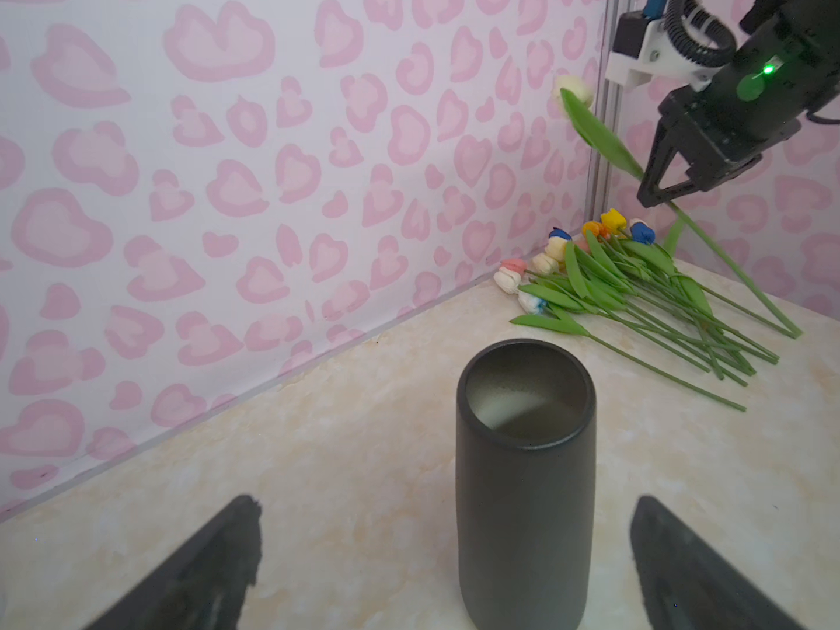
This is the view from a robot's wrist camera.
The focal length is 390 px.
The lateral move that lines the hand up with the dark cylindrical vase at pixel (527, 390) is 5.4 centimetres right.
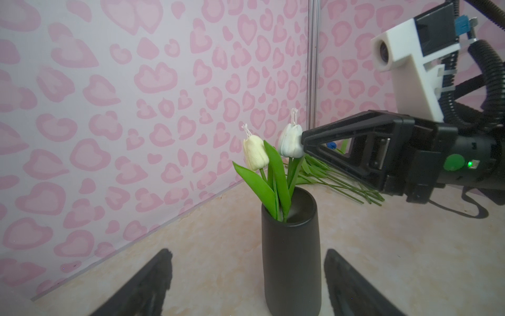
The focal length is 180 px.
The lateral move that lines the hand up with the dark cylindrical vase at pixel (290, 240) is 5.4 centimetres right.
